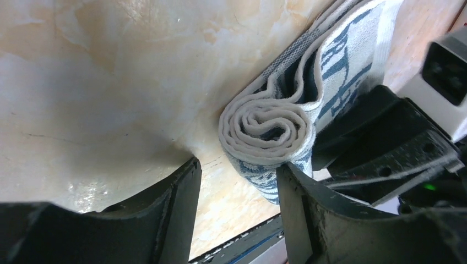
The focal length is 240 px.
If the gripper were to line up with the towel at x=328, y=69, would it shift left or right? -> right
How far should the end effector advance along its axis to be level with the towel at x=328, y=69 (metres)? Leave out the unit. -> 0.052
